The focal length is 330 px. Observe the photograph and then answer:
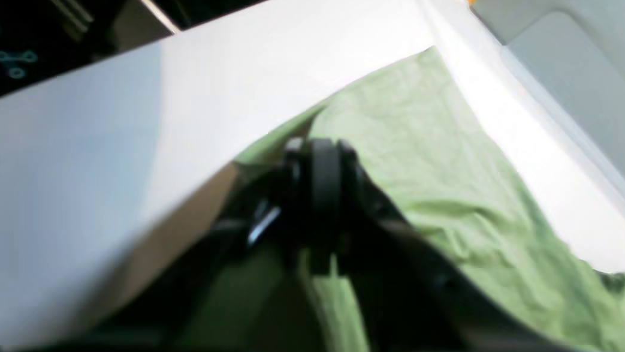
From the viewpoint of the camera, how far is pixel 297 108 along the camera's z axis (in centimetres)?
31.7

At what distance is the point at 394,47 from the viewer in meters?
0.45

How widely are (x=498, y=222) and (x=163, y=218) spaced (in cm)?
34.5

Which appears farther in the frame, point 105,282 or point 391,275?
point 105,282

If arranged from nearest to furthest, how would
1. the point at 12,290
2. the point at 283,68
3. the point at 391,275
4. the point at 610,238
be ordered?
the point at 391,275 → the point at 12,290 → the point at 283,68 → the point at 610,238

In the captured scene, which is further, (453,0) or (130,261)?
(453,0)

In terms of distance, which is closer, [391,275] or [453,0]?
[391,275]

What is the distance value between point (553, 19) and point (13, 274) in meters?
0.76

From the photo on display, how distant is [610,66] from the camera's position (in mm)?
545

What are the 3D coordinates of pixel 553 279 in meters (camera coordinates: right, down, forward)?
(0.279, 0.119, 0.372)

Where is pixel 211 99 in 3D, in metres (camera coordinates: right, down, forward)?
(-0.085, -0.064, 0.275)

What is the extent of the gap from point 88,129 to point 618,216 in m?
0.74

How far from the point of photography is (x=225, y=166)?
0.25 m

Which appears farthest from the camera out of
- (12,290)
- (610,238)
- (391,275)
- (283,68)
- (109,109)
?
(610,238)

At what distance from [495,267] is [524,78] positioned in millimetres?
425

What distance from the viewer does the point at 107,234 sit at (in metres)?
0.20

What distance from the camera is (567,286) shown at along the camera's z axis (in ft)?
1.23

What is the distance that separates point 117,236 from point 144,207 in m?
0.02

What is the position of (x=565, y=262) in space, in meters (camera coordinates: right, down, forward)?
(0.304, 0.104, 0.386)

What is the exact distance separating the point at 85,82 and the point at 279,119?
0.15 metres

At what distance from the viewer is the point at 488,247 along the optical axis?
343 millimetres

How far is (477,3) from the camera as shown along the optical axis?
61.3cm

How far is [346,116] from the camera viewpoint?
33.9cm
